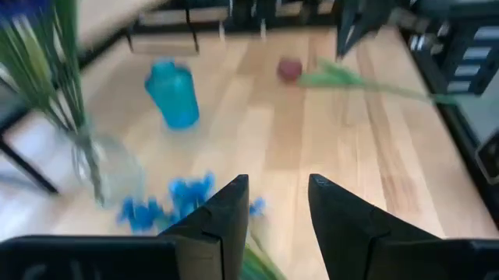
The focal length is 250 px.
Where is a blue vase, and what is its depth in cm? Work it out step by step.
Pixel: (168, 82)
Opposite edges: (157, 62), (193, 123)
Size in pixels = √((193 − 157)² + (123 − 62)²) = 71 px
Real size ≈ 10.5 cm
Distance = focal length × real size ÷ size in pixels = 250 × 10.5 ÷ 71 = 37.0 cm
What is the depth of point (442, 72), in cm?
61.0
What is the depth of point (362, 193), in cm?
28.7
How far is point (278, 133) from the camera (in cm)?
37.3
